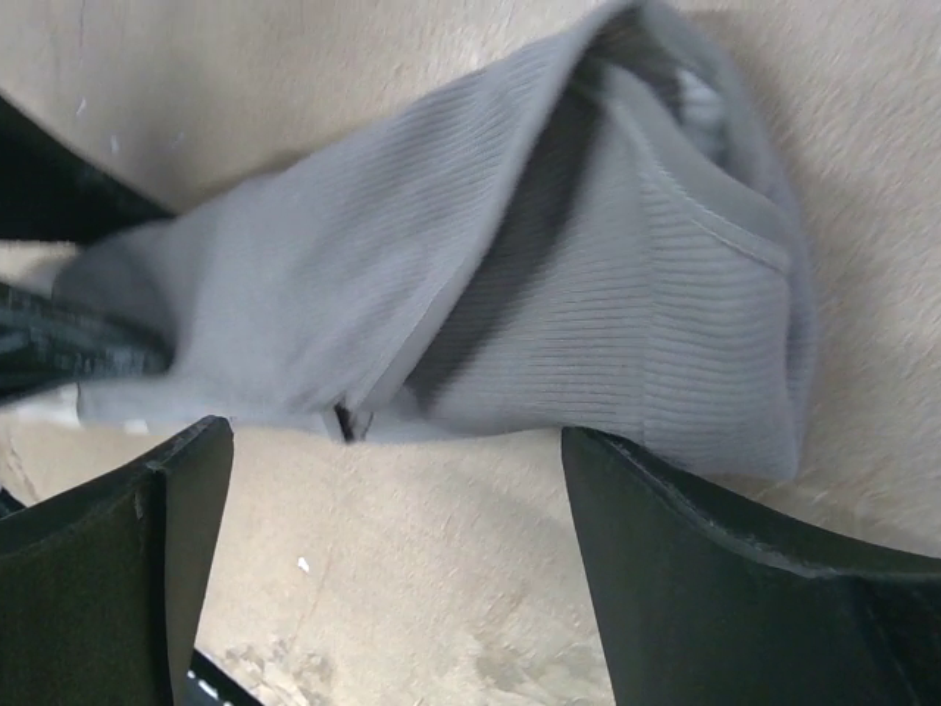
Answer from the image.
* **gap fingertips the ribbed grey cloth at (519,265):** 4.6 centimeters.
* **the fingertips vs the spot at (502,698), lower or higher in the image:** Higher.
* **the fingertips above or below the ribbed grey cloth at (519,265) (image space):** Below.
